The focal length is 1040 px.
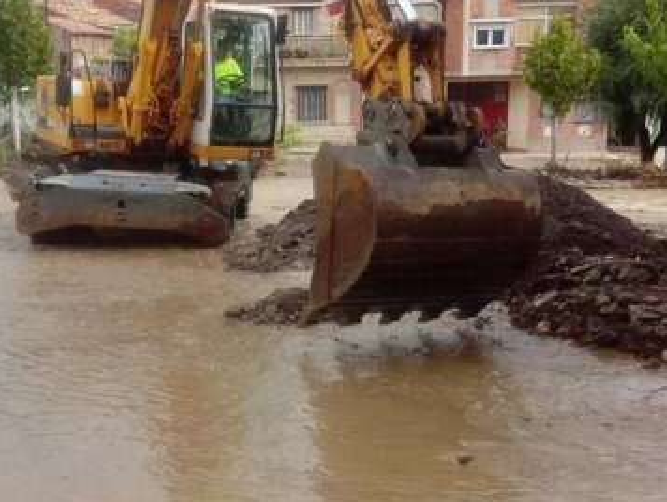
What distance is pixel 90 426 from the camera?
5376 mm

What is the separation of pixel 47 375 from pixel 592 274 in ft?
14.3

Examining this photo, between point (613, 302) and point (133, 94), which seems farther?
point (133, 94)

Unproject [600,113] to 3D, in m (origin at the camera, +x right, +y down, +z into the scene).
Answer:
(8.09, -4.15, 32.37)

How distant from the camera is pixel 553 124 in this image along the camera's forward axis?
29.6m

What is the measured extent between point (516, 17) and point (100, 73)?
26.9 m

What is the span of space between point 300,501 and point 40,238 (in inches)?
335

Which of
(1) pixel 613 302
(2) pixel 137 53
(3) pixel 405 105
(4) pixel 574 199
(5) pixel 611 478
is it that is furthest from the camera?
(2) pixel 137 53

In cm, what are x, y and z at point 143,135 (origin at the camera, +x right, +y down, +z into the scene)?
(-236, -142, 1298)

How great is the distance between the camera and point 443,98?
261 inches

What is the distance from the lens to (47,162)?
14.3 m

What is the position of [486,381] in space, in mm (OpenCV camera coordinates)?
(923, 790, 6304)

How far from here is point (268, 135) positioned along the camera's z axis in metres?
12.6

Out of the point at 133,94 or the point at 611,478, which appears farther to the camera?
the point at 133,94

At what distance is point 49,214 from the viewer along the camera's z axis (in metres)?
11.6

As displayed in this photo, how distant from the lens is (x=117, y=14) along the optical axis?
174 feet

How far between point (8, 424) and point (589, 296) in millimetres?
4316

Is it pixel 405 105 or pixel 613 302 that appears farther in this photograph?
pixel 613 302

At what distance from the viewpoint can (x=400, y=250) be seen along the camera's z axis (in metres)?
5.96

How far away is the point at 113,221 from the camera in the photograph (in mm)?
11596

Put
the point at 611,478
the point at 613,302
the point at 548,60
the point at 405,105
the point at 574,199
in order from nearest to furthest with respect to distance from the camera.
the point at 611,478
the point at 405,105
the point at 613,302
the point at 574,199
the point at 548,60

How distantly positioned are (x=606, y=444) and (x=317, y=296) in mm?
2035

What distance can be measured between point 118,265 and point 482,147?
531 centimetres
